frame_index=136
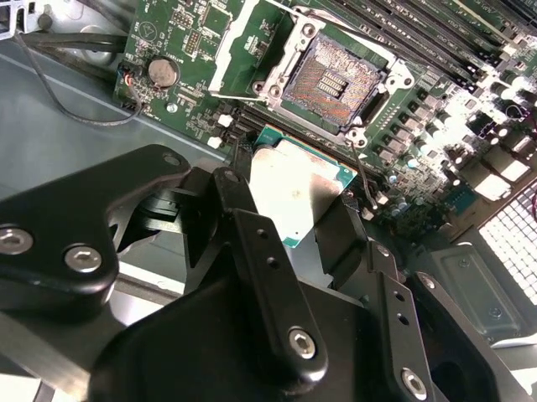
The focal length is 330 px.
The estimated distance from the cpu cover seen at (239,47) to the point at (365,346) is 21.2 cm.
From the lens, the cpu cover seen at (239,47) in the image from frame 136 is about 23.2 cm away.
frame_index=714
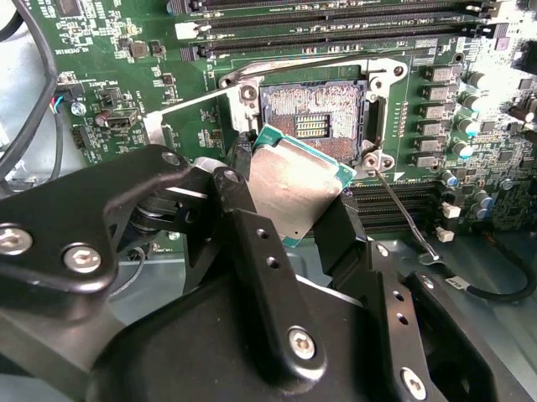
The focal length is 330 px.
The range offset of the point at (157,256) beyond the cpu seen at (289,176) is 10.5 cm.
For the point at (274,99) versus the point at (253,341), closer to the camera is the point at (253,341).
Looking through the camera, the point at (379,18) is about 16.5 cm away.
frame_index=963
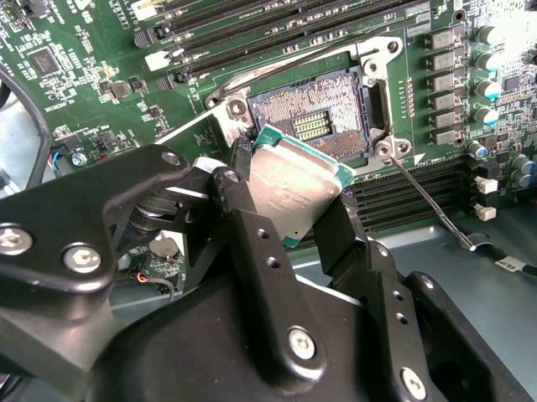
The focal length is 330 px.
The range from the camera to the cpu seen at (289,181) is 14.2 cm.
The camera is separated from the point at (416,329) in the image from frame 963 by 8.4 cm.
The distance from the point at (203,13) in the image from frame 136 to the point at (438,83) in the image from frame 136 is 17.4 cm.
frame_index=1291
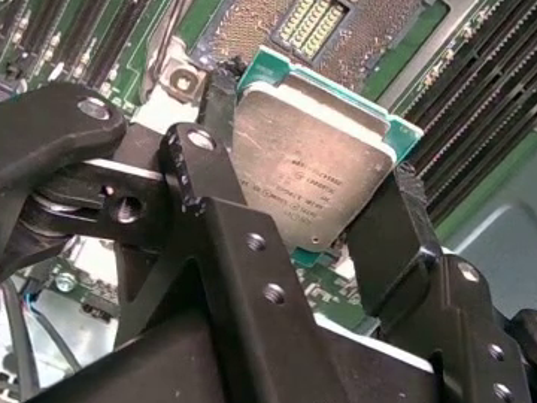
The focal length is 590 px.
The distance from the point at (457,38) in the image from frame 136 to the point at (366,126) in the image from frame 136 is 8.1 cm.
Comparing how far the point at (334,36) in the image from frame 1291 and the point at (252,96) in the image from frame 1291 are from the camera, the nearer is the point at (252,96) in the image from frame 1291.
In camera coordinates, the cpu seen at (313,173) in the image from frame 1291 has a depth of 14.2 cm.
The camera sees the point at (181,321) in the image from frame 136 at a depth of 6.4 cm.
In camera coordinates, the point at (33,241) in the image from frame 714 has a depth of 6.1 cm.
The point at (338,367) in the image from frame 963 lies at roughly 6.9 cm from the camera.
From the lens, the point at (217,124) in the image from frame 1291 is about 12.8 cm away.
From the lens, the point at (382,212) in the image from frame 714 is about 23.0 cm away.
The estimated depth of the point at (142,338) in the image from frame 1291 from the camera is 7.5 cm.
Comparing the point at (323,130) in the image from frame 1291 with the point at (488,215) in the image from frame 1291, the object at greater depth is the point at (488,215) in the image from frame 1291.
